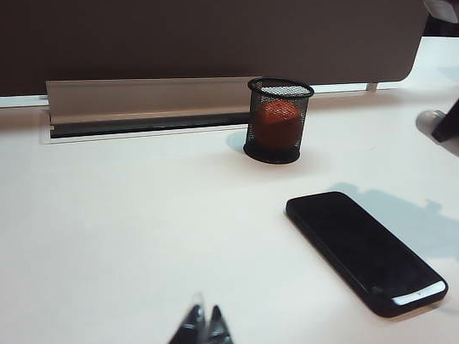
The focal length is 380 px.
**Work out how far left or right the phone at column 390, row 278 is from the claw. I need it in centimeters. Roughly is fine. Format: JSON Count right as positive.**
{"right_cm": 14}

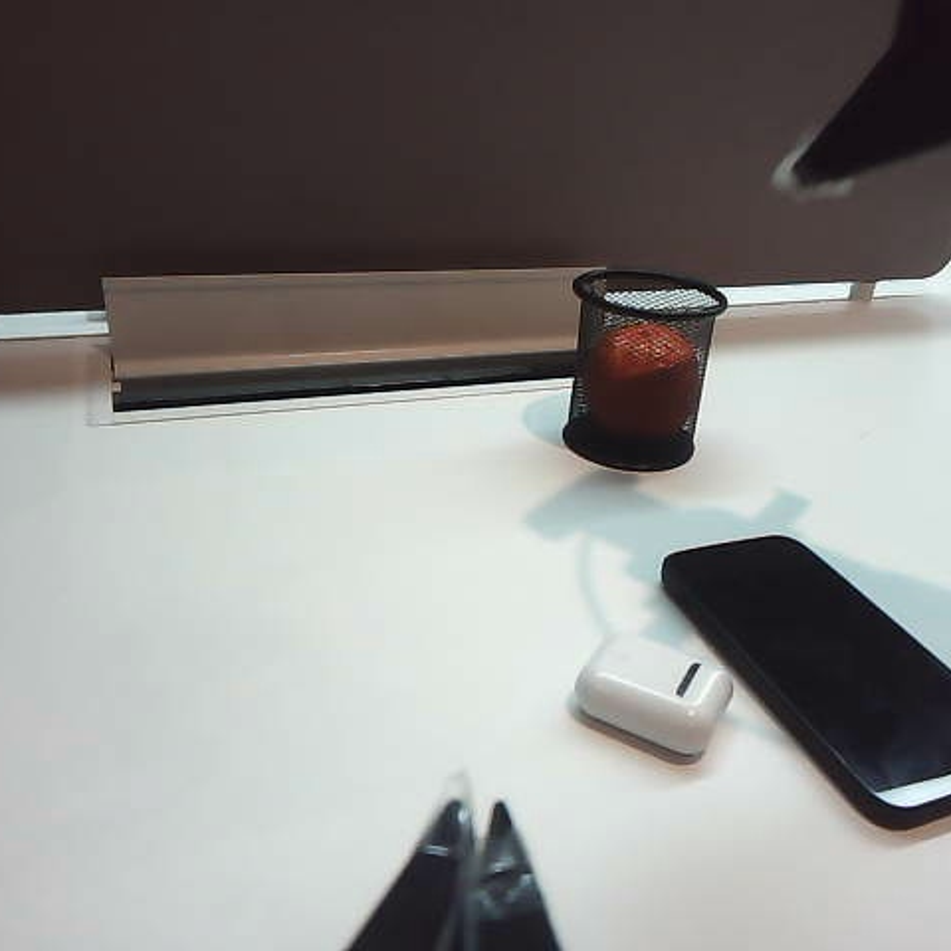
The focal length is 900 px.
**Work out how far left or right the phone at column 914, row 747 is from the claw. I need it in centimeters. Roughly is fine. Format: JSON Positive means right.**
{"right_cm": 14}

